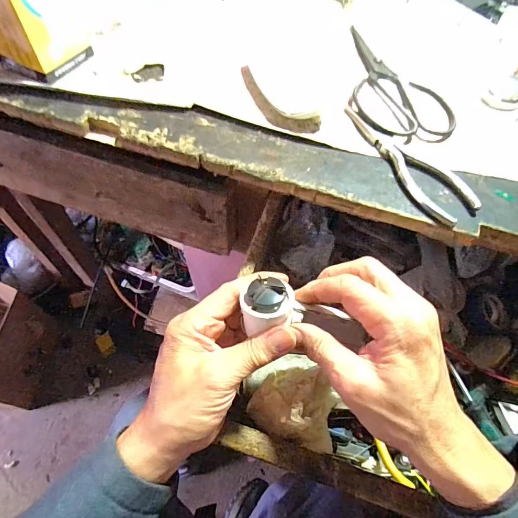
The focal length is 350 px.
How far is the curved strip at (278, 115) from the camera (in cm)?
35.1
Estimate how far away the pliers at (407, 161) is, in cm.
32.0
